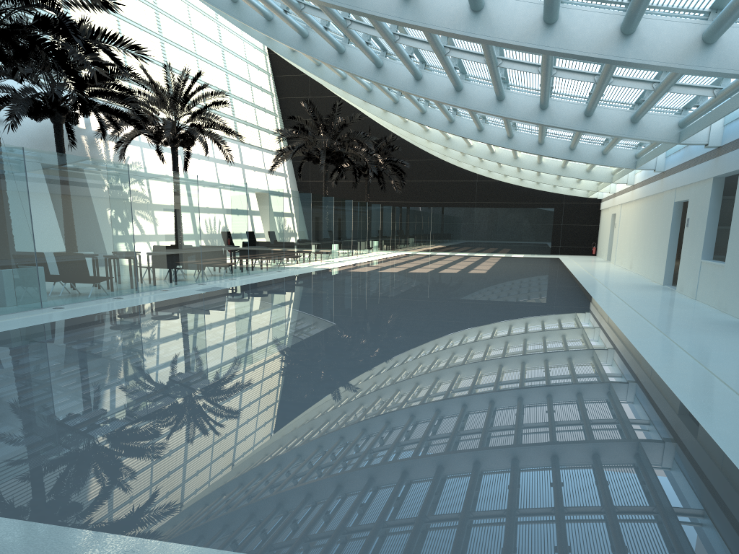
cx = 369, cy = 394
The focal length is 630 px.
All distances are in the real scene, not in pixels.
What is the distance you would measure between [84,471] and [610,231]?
31.7 meters

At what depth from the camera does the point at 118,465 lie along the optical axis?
4089 millimetres

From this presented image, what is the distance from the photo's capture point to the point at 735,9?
650 centimetres

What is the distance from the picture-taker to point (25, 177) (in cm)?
1039

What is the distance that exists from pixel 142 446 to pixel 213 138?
22.2 meters

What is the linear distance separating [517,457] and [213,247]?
14.1m

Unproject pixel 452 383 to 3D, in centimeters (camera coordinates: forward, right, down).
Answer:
(639, 85, -11)

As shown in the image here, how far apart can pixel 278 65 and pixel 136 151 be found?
61.4 feet

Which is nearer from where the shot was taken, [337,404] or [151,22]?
[337,404]

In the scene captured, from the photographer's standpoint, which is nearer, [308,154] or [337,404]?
[337,404]

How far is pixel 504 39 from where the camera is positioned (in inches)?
322

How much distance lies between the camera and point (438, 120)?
20.0 meters

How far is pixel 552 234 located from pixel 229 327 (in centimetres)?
3190

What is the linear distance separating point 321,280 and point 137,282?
574cm

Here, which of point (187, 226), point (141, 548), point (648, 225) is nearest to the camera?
point (141, 548)

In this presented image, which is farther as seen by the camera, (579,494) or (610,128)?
(610,128)

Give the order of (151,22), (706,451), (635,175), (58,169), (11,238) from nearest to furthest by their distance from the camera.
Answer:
(706,451)
(11,238)
(58,169)
(635,175)
(151,22)

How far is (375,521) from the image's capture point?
133 inches

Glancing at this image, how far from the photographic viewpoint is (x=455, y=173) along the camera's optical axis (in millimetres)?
37995

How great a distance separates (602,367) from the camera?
23.8ft

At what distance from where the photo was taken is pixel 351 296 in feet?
46.6

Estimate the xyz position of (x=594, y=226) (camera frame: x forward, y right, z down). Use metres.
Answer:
(36.83, 13.16, -9.79)

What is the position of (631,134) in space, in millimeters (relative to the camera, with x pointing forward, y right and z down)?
(13417, 5594, -5536)
